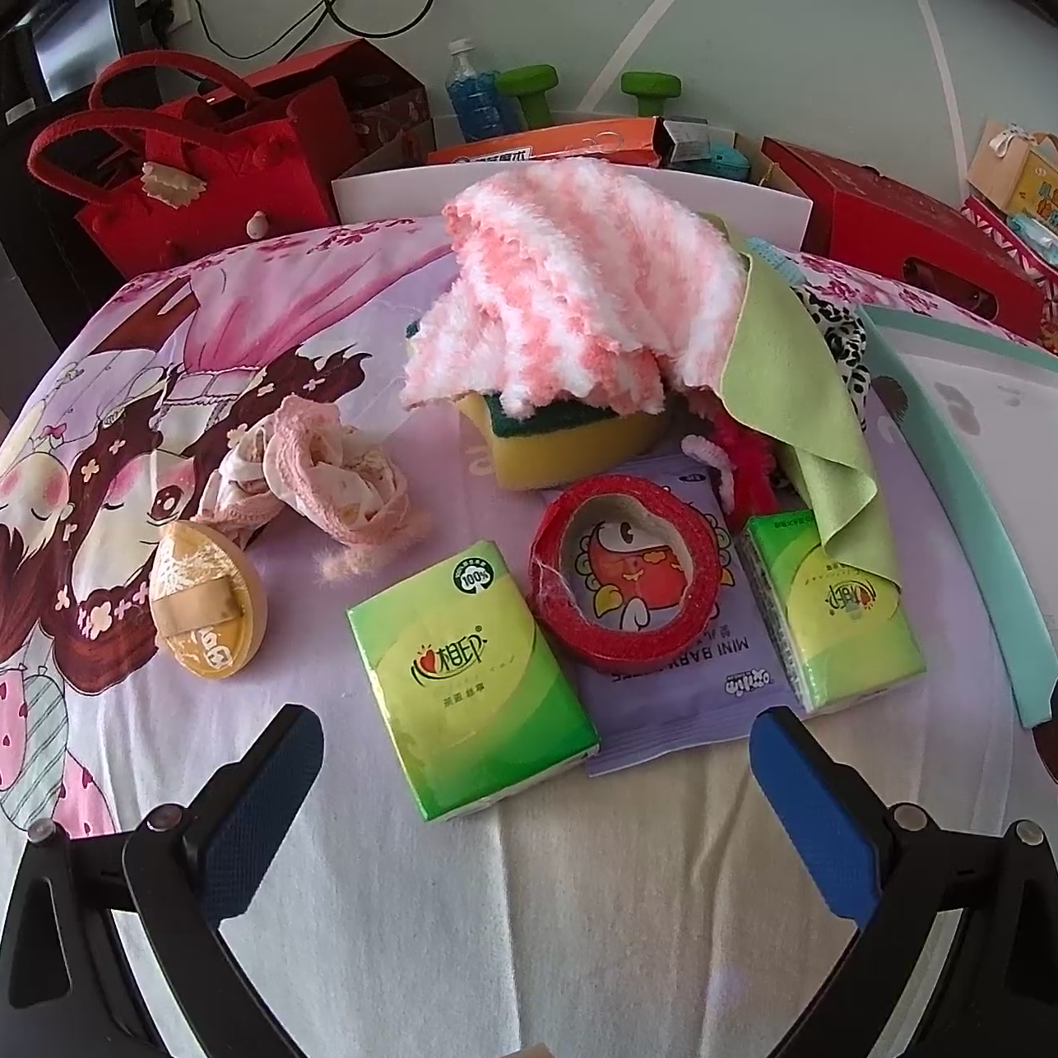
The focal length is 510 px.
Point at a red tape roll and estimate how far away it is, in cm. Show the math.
Location: (633, 499)
Edges: (539, 525), (706, 623)
Size in pixels = sqrt((706 - 539)^2 + (623 - 525)^2) = 194 px
Real size ≈ 5.3 cm
Distance from the camera = focal length * real size / size in pixels = 510 * 5.3 / 194 = 13.9 cm
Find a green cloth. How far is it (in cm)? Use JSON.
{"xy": [784, 387], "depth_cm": 12.4}
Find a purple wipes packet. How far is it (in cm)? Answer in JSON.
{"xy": [730, 677], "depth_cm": 12.9}
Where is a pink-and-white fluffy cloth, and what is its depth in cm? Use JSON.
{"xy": [597, 291], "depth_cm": 12.6}
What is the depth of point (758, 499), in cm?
15.4
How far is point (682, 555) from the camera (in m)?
0.14
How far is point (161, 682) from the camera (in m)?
0.14
